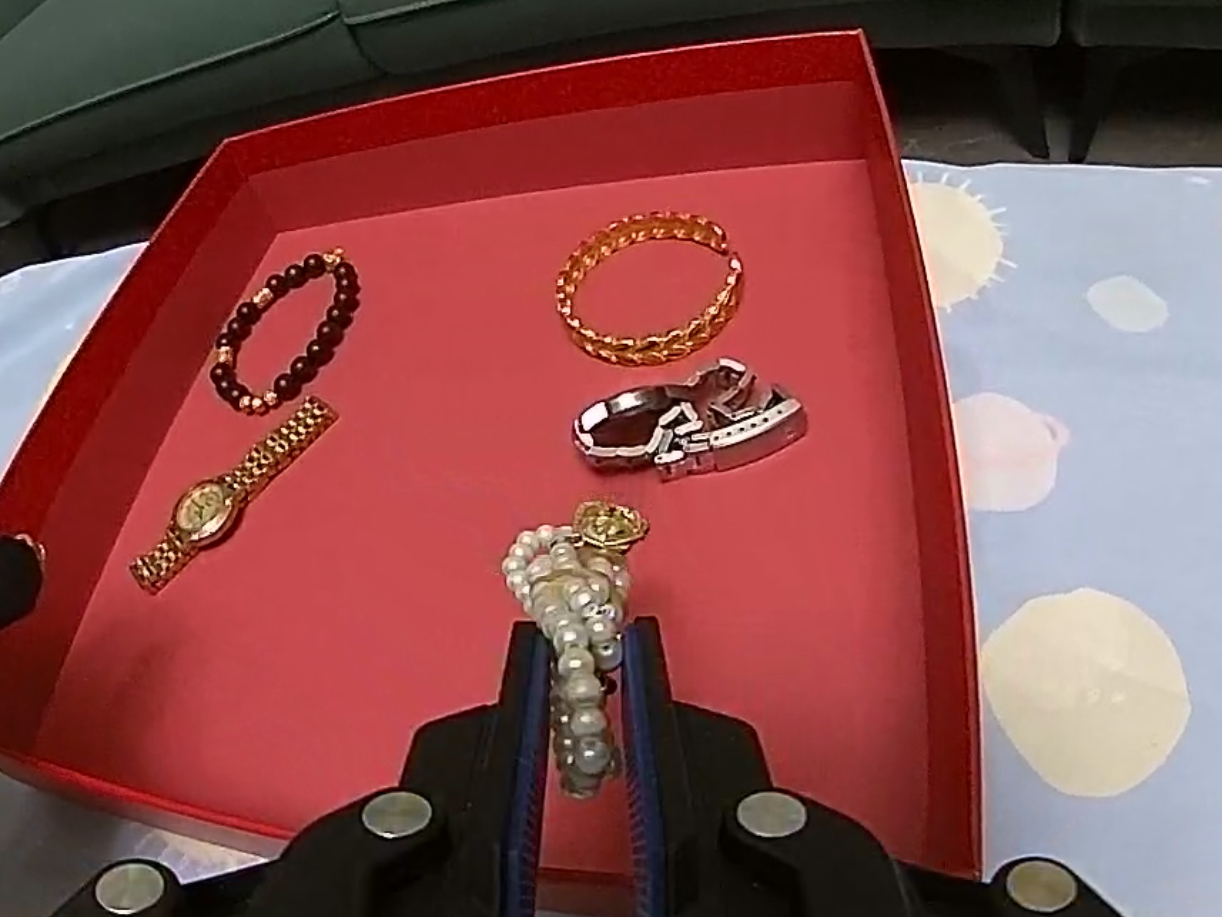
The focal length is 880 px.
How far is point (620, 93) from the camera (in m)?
0.276
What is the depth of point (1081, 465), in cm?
18.5
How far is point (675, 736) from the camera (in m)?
0.092
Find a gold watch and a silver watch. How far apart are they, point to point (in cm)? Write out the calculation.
Gold watch: pixel (231, 495), depth ≈ 24.2 cm
Silver watch: pixel (689, 417), depth ≈ 21.2 cm
Offset in the image plane ≈ 13.1 cm
Depth offset = 24.2 − 21.2 = 3.0 cm
Straight-line distance = √(offset in the image plane² + depth offset²) = √(13.1² + 3.0²) = 13.4 cm
